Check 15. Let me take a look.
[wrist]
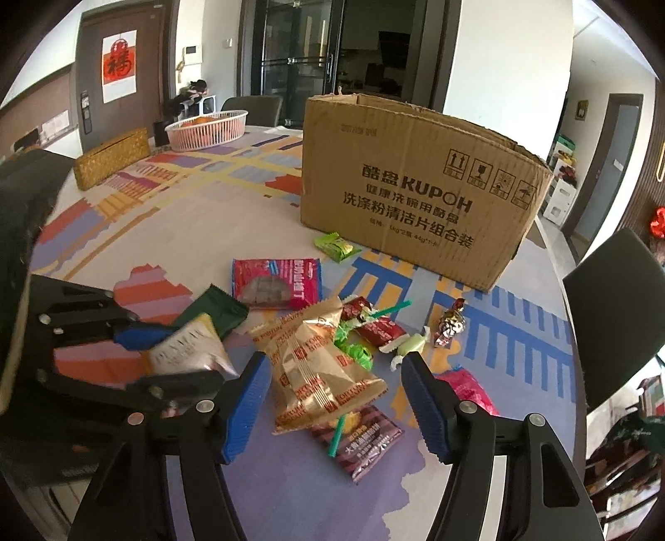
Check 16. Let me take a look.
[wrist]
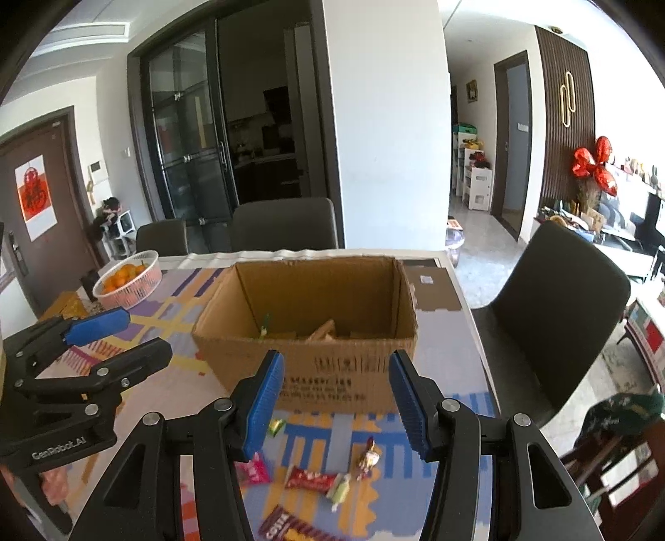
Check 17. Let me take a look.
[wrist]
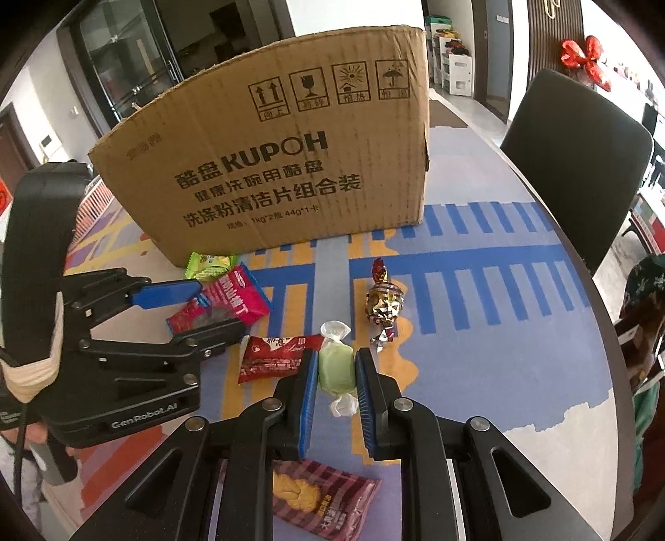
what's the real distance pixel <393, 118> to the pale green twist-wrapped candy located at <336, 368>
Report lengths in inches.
approx. 5.2 in
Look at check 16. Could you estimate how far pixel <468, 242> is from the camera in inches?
approx. 89.6 in
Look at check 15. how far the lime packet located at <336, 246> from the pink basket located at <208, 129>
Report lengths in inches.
approx. 21.7 in
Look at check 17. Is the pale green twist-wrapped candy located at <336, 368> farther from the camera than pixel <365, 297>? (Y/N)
N
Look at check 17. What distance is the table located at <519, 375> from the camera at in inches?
approx. 4.7 in
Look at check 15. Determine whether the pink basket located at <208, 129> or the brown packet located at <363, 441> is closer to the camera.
the brown packet
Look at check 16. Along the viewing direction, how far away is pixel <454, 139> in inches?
approx. 124.9 in
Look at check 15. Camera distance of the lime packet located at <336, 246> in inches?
approx. 10.1 in
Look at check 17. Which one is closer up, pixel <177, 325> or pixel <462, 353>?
pixel <462, 353>
